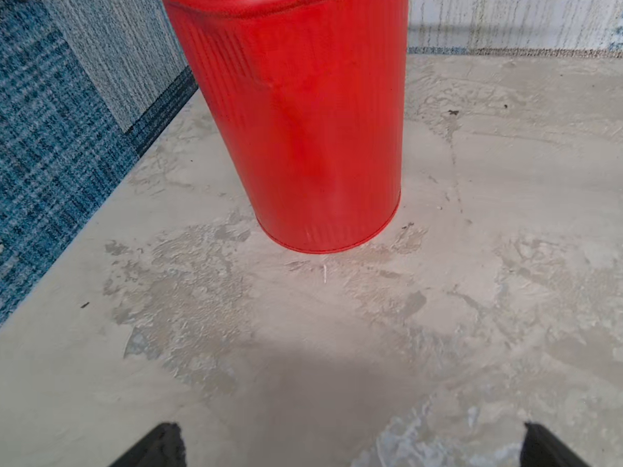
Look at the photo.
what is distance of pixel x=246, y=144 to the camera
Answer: About 0.170 m
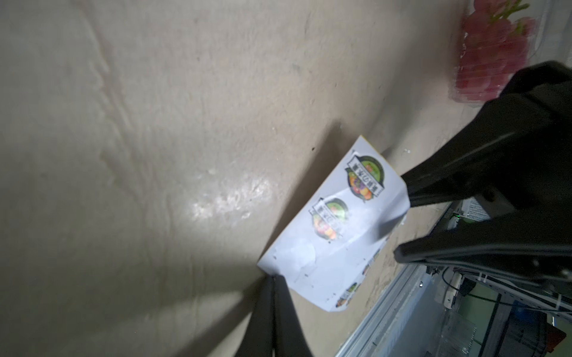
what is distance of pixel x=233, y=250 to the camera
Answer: About 0.078 m
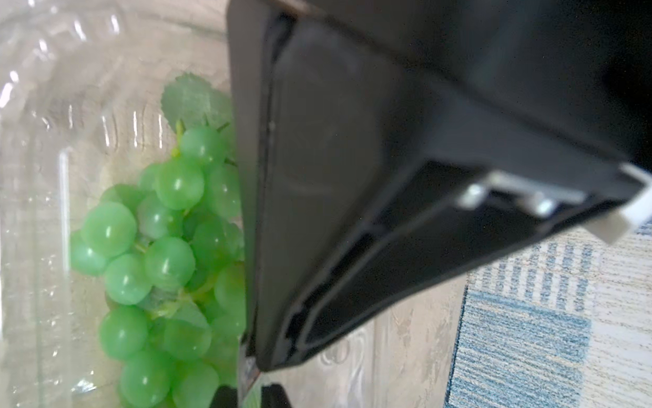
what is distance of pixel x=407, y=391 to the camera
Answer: About 0.367 m
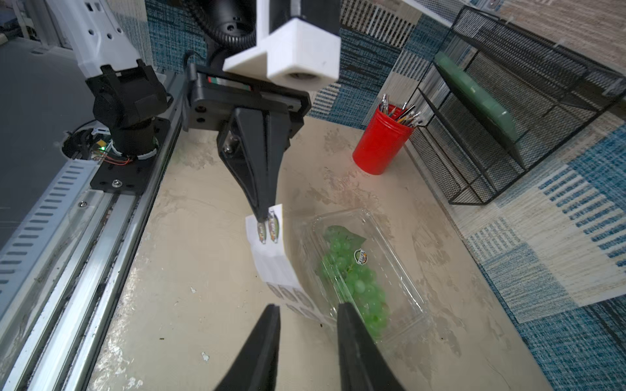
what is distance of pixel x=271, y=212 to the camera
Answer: About 0.176 m
